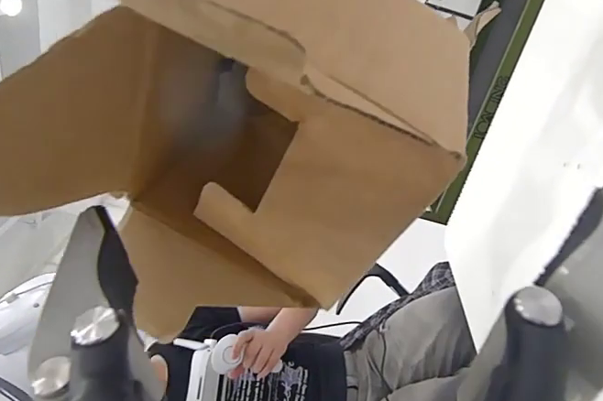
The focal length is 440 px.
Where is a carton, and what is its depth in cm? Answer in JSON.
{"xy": [245, 129], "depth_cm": 18.4}
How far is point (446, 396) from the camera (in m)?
0.718
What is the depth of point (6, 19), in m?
4.138
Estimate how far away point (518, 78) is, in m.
0.570
